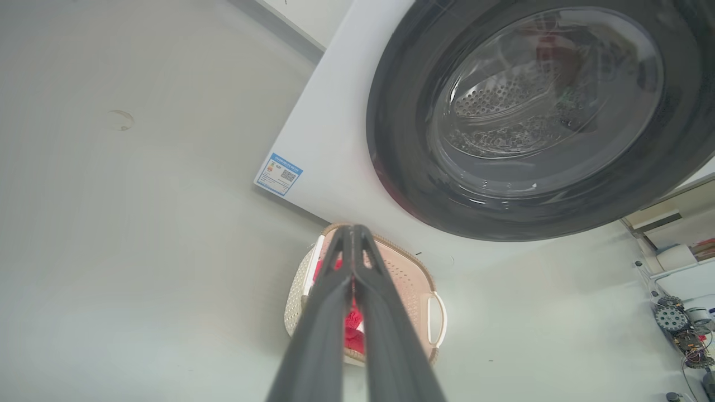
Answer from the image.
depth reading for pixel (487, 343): 34.4 in
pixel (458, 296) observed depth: 35.6 in
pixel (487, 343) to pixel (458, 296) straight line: 6.7 in
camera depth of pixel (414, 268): 24.6 in
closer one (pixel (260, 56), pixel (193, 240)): Pixel (193, 240)
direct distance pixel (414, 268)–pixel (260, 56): 33.5 in
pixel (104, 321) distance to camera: 15.2 in
